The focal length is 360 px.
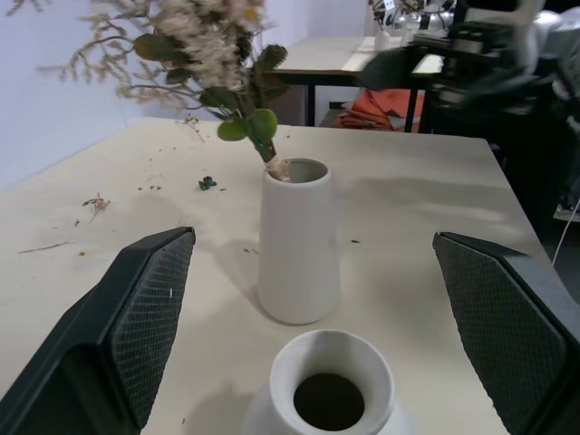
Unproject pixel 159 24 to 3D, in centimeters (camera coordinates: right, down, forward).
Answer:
(-8.2, -12.2, 22.2)

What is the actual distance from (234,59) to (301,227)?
13.1 centimetres

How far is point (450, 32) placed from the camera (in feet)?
0.833

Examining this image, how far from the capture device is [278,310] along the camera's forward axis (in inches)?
12.85

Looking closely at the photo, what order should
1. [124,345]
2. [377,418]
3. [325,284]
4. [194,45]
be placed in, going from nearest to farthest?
[124,345], [377,418], [194,45], [325,284]

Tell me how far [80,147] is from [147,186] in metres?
0.171

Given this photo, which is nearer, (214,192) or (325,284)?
(325,284)

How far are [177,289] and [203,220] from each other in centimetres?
40.6

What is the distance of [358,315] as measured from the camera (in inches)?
13.17

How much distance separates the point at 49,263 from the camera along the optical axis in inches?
16.45

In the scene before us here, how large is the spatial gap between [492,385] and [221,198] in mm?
482

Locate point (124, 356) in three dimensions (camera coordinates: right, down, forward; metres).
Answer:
(-0.029, 0.024, 0.062)

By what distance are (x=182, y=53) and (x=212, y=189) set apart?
33.5 centimetres

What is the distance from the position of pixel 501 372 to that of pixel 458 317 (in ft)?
0.064

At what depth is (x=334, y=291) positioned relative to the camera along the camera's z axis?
32.7 cm

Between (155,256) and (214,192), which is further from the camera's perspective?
(214,192)

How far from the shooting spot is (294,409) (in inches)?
6.01

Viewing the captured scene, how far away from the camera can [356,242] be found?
42.7cm

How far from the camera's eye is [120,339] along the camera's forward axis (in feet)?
0.201

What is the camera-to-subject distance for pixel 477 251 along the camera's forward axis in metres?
0.084

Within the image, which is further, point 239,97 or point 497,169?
point 497,169

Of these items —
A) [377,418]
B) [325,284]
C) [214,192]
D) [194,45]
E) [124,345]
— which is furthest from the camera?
[214,192]

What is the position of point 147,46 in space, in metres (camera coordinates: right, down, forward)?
(-0.096, -0.116, 0.238)
